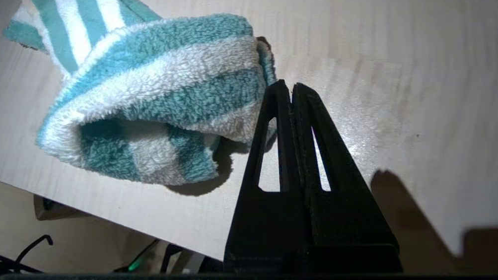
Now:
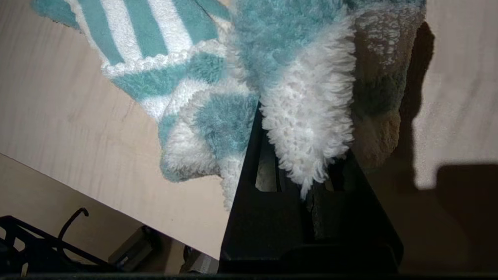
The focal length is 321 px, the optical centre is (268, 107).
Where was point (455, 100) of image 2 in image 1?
[344, 77]
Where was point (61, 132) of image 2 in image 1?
[24, 141]
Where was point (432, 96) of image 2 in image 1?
[327, 76]
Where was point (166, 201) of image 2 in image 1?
[114, 190]
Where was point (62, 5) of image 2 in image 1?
[31, 30]
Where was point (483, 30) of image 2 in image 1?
[362, 23]
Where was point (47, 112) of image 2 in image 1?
[12, 126]
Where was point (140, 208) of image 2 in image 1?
[91, 200]
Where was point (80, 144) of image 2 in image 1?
[40, 150]
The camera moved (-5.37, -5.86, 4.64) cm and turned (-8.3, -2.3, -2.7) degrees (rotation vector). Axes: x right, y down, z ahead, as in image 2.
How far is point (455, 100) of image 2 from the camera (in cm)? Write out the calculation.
In image 1: (344, 77)
Lens distortion: small
Without the rotation = (344, 77) rotated by (8.3, 2.3, 2.7) degrees = (362, 33)
Shift in x = 362 − 455 = -93 px
Pixels from centre = 362 − 268 = 94 px
Depth = (focal length × move right − pixels from centre × move ahead) ÷ shift = (321 × (-5.37) − 94 × 4.64) ÷ (-93) = (-1723.77 − 436.16) ÷ (-93) = -2159.93 ÷ (-93) = 23.2 cm
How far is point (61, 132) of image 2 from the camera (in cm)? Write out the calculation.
In image 1: (24, 141)
Lens distortion: small
Without the rotation = (24, 141) rotated by (8.3, 2.3, 2.7) degrees = (44, 83)
Shift in y = 83 − 132 = -49 px
Pixels from centre = 83 − 107 = -24 px
Depth = (focal length × move down − pixels from centre × move ahead) ÷ shift = (321 × (-5.86) − (-24) × 4.64) ÷ (-49) = (-1881.06 − (-111.36)) ÷ (-49) = -1769.7 ÷ (-49) = 36.1 cm
